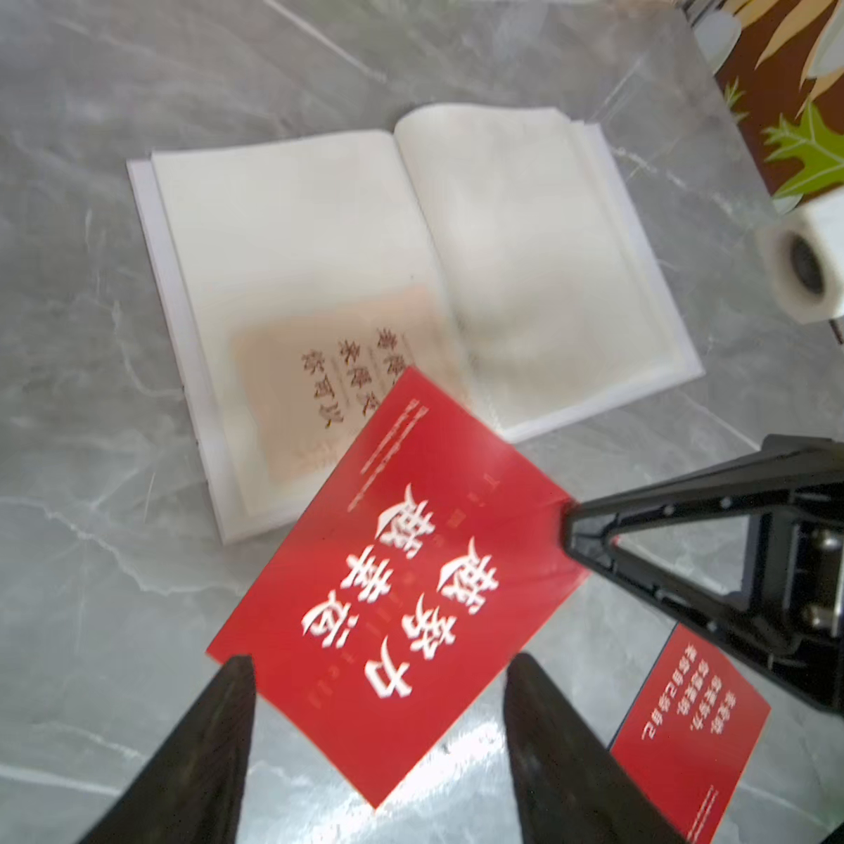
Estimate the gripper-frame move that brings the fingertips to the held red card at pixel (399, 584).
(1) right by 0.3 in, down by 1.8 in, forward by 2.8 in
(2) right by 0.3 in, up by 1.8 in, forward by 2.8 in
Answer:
(1)
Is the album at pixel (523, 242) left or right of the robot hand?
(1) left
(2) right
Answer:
(2)
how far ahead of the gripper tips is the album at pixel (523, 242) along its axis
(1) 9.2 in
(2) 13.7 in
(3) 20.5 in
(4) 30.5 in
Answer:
(2)
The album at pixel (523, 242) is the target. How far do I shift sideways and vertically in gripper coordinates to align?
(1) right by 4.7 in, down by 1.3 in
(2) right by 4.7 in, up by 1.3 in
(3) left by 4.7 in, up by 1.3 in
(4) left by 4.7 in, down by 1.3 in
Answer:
(2)
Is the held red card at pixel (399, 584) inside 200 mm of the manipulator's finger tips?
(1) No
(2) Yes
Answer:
(2)
